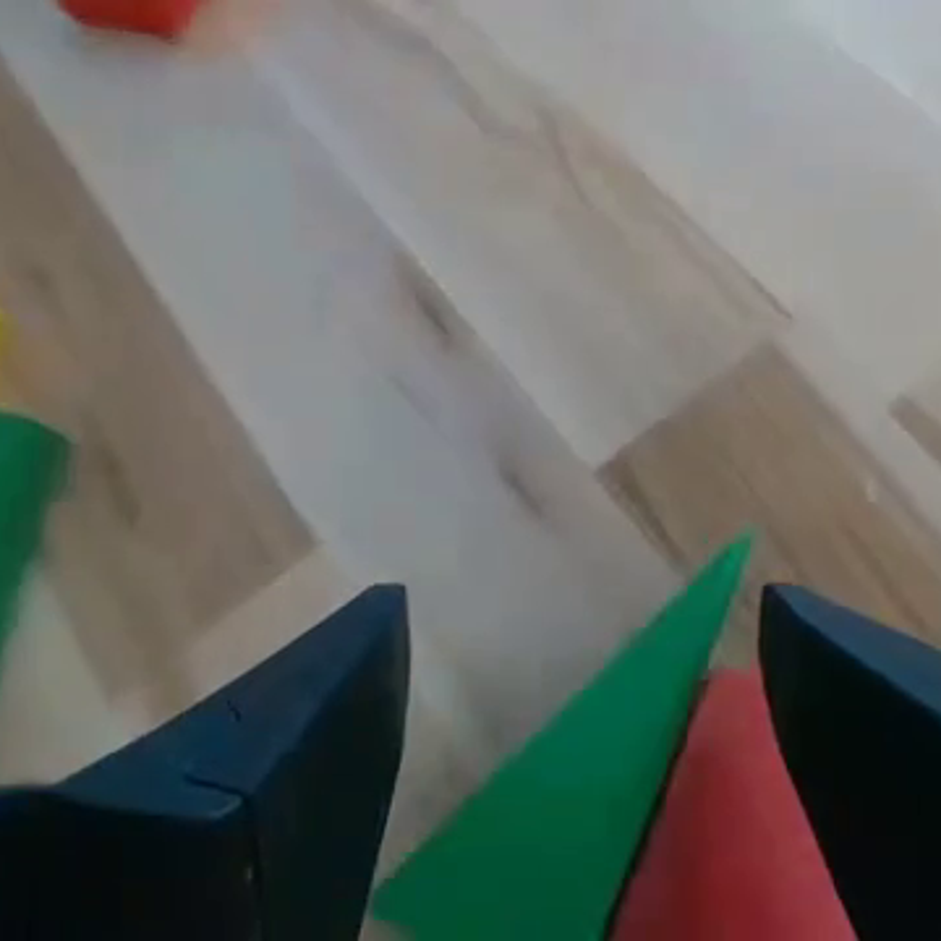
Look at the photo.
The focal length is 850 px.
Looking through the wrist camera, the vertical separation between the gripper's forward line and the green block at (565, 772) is 1.2 cm down.
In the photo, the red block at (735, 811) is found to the right of the gripper.
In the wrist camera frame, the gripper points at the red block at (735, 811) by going down.
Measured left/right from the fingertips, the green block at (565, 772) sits 0.5 cm to the left.
